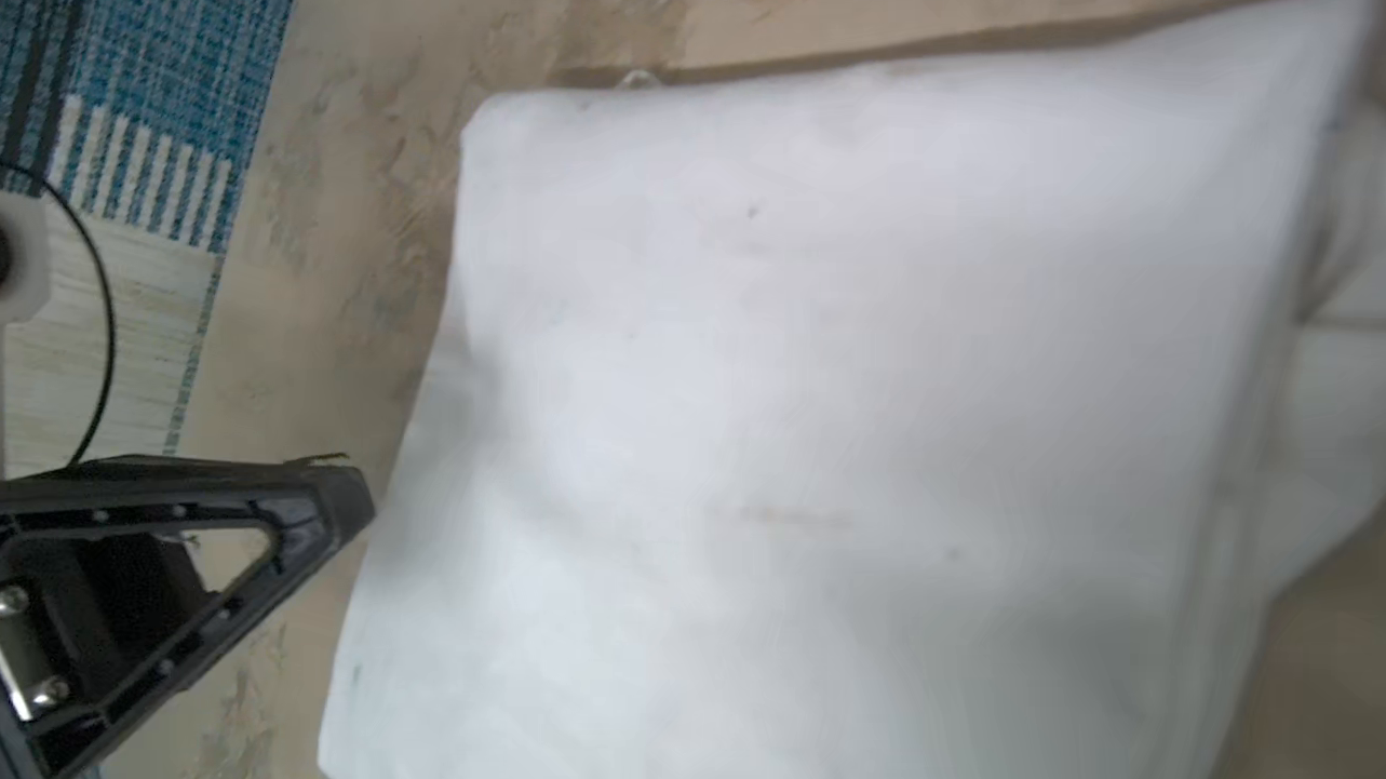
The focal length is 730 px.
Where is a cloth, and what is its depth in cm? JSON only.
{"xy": [929, 372], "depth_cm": 14.7}
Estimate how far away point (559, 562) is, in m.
0.191
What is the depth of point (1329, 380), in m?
0.111
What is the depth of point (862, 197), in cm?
15.8
